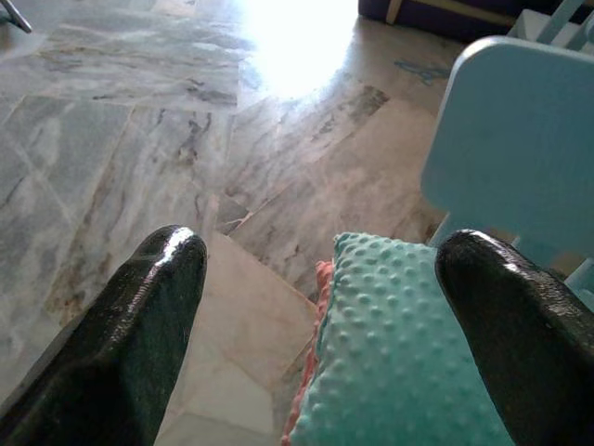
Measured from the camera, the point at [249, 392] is 74.6 cm away.
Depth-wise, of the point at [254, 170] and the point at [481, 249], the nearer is the point at [481, 249].
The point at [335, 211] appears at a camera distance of 105.2 cm.
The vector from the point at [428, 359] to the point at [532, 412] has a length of 28.9 cm.
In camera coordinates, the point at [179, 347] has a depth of 8.4 cm.
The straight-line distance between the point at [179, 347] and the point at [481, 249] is 7.2 cm.
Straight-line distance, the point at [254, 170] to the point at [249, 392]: 60.2 cm.
